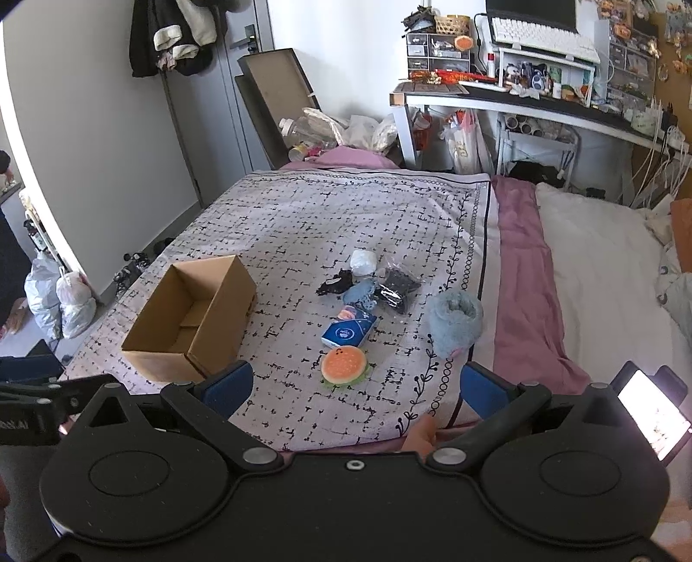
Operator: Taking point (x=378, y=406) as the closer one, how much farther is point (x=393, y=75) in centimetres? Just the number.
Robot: 69.2
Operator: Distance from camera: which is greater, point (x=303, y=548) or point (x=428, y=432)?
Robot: point (x=428, y=432)
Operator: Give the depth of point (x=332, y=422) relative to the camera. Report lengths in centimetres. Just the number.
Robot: 36.9
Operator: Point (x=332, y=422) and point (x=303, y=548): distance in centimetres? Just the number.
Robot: 35.8
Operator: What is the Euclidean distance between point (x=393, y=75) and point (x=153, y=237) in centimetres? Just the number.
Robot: 151.7
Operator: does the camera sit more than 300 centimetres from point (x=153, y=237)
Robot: No.
